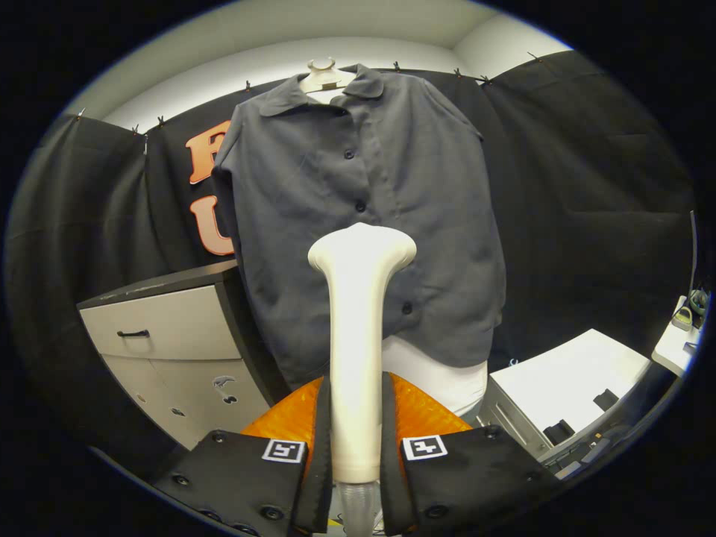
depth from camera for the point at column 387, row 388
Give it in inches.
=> 4in
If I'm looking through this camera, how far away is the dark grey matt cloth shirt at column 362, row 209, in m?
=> 0.37m
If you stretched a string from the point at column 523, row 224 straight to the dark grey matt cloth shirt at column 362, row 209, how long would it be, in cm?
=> 107cm
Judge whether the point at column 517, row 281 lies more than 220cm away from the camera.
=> No
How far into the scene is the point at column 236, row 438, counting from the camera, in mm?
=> 59mm
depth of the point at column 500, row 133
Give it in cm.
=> 93cm
